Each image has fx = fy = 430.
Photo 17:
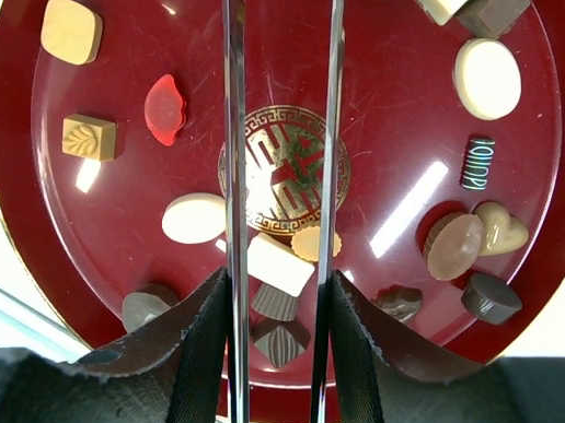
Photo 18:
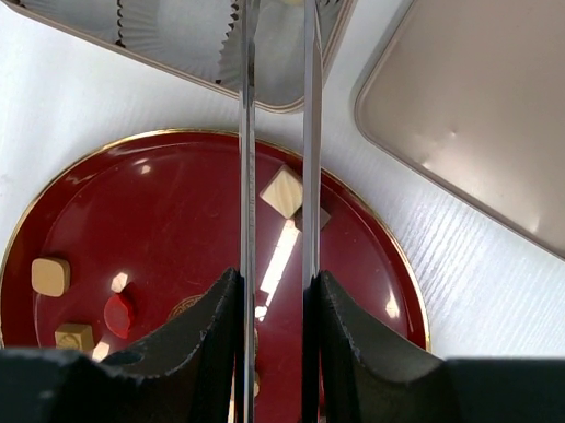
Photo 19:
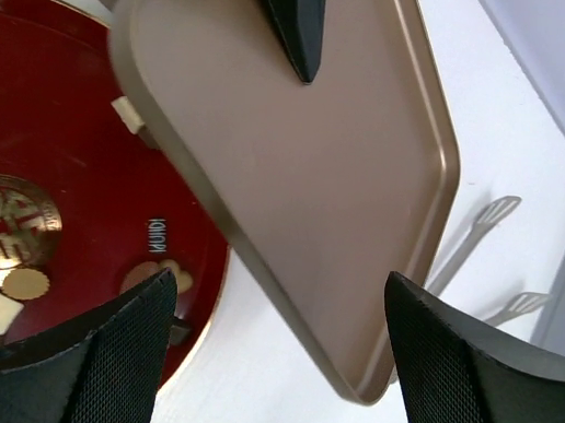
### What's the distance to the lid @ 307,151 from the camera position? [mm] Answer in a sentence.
The lid @ 307,151 lies at roughly 168 mm from the camera.

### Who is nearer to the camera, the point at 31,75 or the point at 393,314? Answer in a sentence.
Weighing the point at 31,75 against the point at 393,314 for camera distance, the nearer is the point at 393,314.

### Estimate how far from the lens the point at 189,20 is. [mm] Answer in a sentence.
The point at 189,20 lies at roughly 124 mm from the camera.

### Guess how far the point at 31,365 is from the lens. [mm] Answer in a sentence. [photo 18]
As far as I can tell, the point at 31,365 is 34 mm from the camera.

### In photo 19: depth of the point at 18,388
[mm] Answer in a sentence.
The picture puts the point at 18,388 at a depth of 61 mm.

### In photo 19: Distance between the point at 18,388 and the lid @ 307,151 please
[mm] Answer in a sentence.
Measured point to point, the point at 18,388 and the lid @ 307,151 are 127 mm apart.

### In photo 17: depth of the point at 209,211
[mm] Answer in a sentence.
The range from the camera to the point at 209,211 is 228 mm.

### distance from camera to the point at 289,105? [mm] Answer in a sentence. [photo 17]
The distance from the camera to the point at 289,105 comes out to 218 mm.

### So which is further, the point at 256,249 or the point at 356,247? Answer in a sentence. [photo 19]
Measured from the camera, the farther of the point at 256,249 and the point at 356,247 is the point at 356,247.

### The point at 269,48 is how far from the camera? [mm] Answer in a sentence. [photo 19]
The camera sees the point at 269,48 at a depth of 152 mm.

